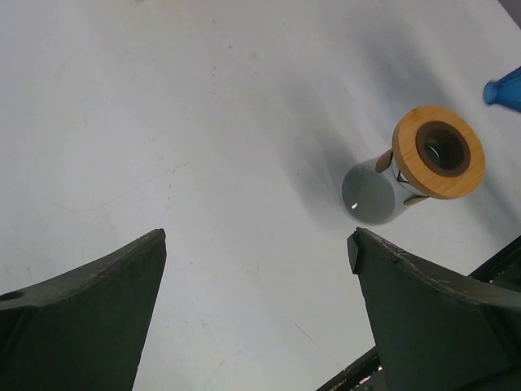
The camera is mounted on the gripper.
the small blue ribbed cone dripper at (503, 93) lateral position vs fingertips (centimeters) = right: 29.4
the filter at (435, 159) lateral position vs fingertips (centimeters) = right: 18.4
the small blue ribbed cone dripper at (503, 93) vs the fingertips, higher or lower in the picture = higher
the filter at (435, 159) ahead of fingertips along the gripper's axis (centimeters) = 16.2
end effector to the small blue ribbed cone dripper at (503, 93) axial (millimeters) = 259
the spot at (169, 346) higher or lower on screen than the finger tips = lower
